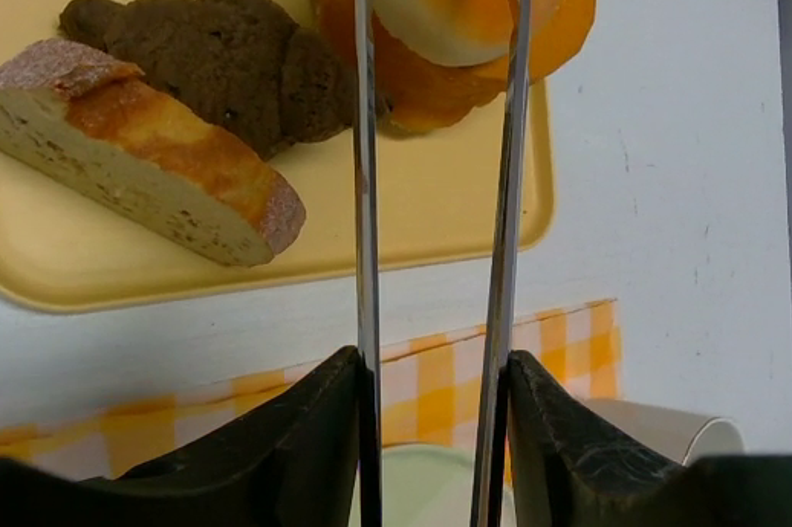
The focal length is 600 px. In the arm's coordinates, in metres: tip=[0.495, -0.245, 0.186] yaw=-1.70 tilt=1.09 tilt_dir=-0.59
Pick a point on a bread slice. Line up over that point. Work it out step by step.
Bread slice: pixel (68, 109)
Spot straight below the gripper: (217, 340)
Gap right in the picture: about -0.070 m
Gap up in the picture: about 0.070 m
Picture right, in the arm's axes = (cos(yaw), sin(yaw)) = (cos(-1.70), sin(-1.70)) = (-0.129, -0.992)
Picture up, in the arm's axes = (-sin(yaw), cos(yaw)) = (0.992, -0.129)
Move = gap right * picture right + gap up * picture up = -0.070 * (-0.129, -0.992) + 0.070 * (0.992, -0.129) = (0.078, 0.060) m
Goal = tip + move = (0.495, -0.245) + (0.078, 0.060) = (0.573, -0.185) m
Length of the move = sqrt(0.078^2 + 0.060^2) = 0.098 m
Already lined up (within 0.02 m)? 0.098 >= 0.02, so no
